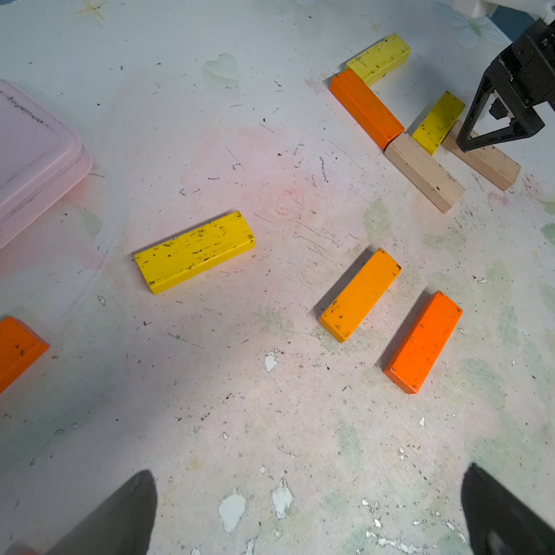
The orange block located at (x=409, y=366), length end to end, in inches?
It's about 3 in long.
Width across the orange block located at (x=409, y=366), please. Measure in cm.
Probably around 3 cm.
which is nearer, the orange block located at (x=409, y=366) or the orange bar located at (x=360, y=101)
The orange block, I think.
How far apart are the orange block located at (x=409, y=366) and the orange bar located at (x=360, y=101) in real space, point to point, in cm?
Around 25 cm.
